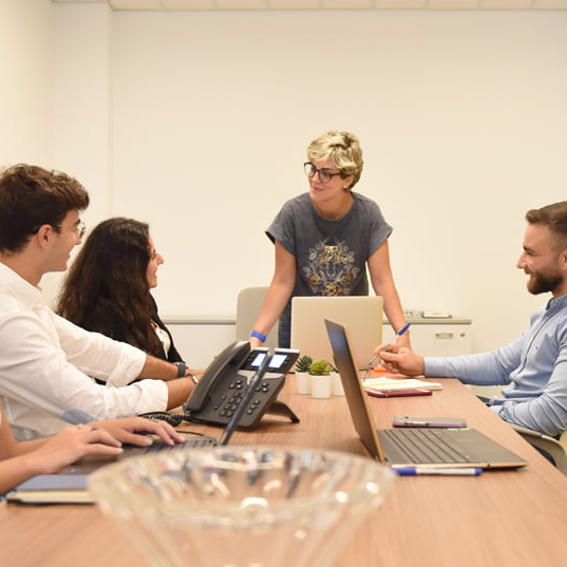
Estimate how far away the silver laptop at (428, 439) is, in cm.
150.0
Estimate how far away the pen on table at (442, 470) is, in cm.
134.2
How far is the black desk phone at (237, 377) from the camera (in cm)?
188.9
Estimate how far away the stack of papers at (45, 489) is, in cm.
115.8
